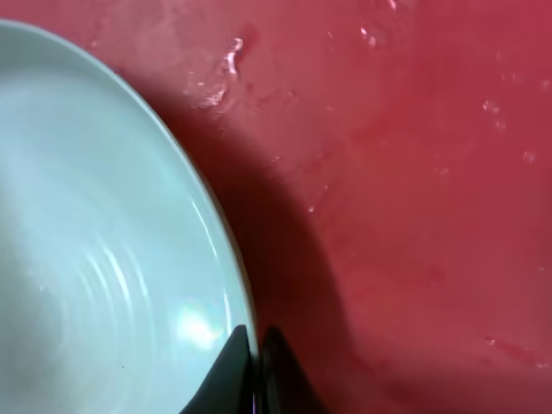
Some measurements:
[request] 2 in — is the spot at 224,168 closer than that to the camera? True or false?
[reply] False.
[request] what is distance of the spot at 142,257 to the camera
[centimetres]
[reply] Around 11.3 cm.
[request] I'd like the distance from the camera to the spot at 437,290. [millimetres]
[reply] Around 98 mm.
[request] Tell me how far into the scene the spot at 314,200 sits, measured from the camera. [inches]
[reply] Around 4.1 in.
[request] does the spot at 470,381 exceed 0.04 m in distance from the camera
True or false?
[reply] True.
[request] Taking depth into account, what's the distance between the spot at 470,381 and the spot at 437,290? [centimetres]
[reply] Around 2.5 cm.
